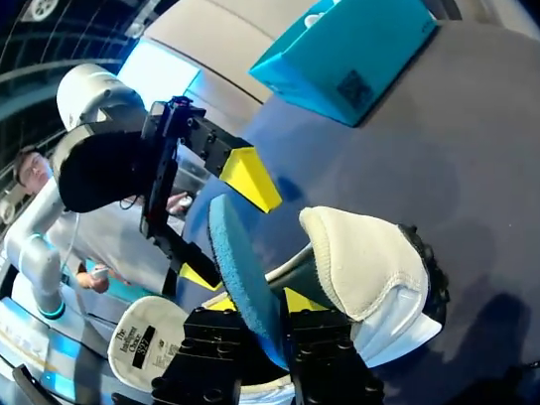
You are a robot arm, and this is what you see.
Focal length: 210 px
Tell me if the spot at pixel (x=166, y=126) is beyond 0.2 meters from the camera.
no

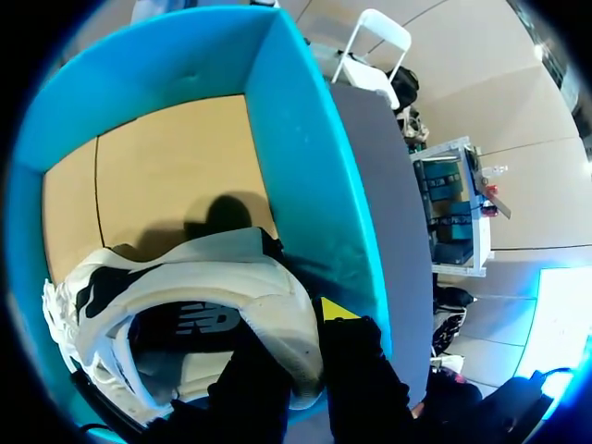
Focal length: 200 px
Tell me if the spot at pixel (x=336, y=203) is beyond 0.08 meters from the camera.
yes

